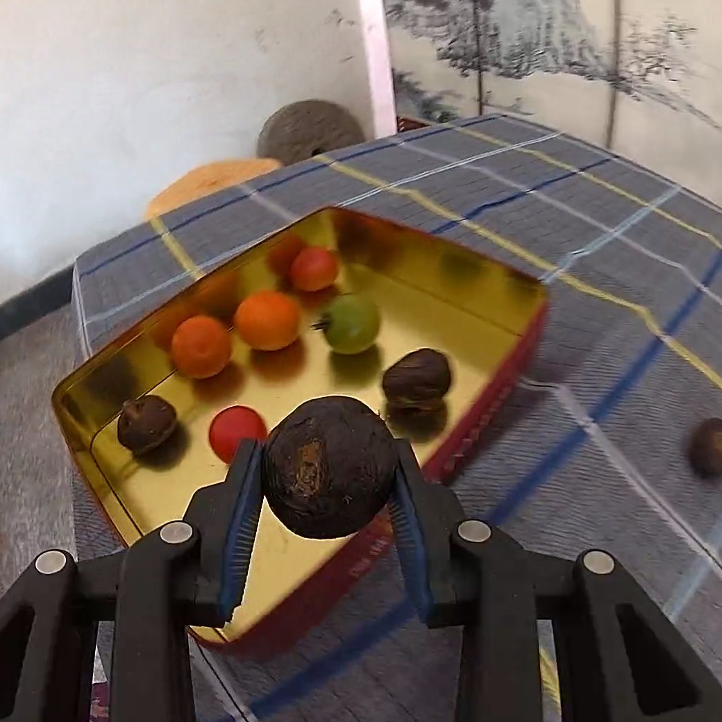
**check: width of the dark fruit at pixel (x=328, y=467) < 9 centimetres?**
Yep

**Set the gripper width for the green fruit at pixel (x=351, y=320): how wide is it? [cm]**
About 3.5 centimetres

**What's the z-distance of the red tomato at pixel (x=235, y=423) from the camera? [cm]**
About 20.2 centimetres

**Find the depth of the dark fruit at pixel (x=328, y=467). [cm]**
About 9.9 centimetres

